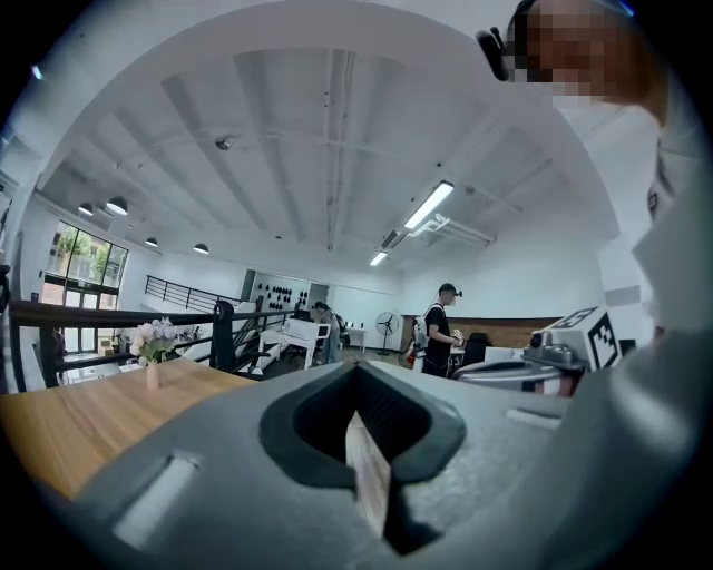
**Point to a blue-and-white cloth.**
This image doesn't seem to have a blue-and-white cloth in it.

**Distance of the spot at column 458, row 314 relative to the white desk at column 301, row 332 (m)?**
3.15 m

